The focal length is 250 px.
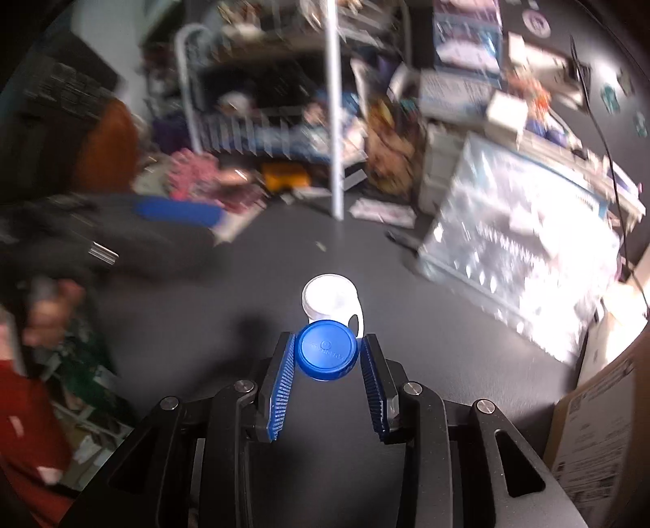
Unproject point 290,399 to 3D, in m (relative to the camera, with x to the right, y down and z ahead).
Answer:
(-0.025, 0.089, 0.166)

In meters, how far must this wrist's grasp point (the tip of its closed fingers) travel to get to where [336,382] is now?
0.06

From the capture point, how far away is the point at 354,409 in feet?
0.52

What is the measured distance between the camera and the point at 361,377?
0.18 metres

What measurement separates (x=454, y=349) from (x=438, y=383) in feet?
0.12

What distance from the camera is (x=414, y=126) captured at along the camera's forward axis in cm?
27.1

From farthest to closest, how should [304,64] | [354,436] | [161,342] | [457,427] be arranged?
[304,64] > [161,342] > [354,436] > [457,427]

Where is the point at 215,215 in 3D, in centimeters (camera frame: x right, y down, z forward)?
(-6.9, -3.9, 14.5)

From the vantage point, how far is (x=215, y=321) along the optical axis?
0.716 feet

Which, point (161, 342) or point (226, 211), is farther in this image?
point (226, 211)

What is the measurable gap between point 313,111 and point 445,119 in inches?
6.94

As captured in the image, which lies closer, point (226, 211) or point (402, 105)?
point (402, 105)

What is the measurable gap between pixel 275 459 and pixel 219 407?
0.11 m

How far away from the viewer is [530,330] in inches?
7.14

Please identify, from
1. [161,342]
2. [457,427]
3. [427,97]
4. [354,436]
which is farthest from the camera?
[427,97]

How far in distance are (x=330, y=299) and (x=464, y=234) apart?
0.592ft

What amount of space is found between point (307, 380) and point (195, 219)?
13.8 centimetres

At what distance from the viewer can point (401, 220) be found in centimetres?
31.8

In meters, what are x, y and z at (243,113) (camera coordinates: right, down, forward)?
(-0.127, -0.257, 0.318)

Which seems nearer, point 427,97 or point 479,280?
point 479,280

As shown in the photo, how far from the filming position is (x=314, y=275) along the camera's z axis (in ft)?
0.84

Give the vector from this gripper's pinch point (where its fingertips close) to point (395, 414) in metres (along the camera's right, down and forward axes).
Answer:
(0.022, 0.007, -0.060)

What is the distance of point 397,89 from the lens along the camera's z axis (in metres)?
0.27

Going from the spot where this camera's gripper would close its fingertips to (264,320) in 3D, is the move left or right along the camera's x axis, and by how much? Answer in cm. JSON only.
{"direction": "left", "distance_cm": 5.5}

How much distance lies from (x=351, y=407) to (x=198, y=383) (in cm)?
12.3

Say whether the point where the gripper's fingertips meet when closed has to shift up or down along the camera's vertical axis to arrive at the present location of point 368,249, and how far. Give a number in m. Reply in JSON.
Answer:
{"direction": "up", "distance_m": 0.068}

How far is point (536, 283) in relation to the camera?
189 millimetres
